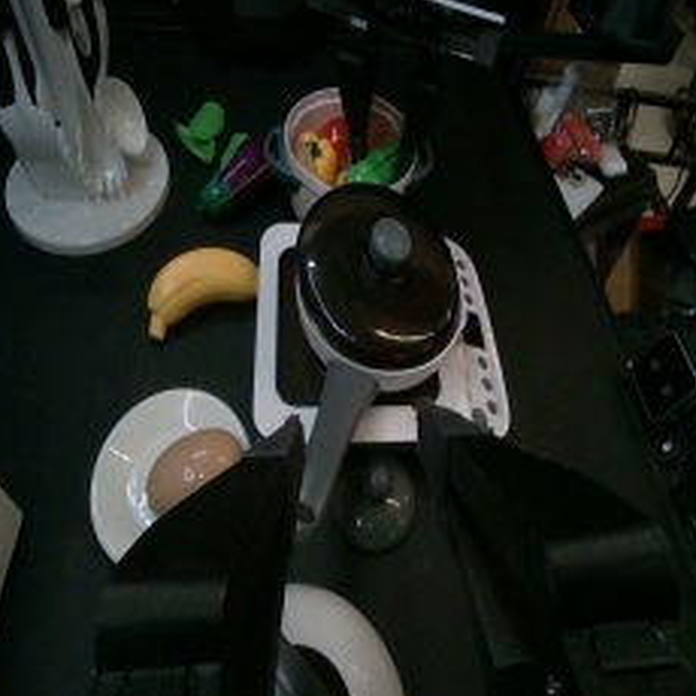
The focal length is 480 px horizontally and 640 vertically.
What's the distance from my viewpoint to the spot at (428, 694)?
27.7cm
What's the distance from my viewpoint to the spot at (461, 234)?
46.3cm
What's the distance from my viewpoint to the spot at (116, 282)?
39.7cm
